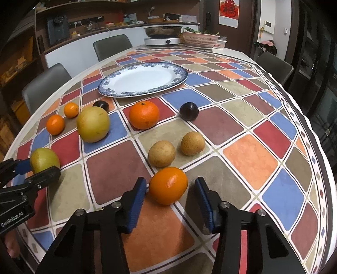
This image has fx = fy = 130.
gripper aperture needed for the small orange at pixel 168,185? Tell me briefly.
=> 1.4 in
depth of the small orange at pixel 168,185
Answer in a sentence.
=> The camera is 3.9 in from the small orange at pixel 168,185.
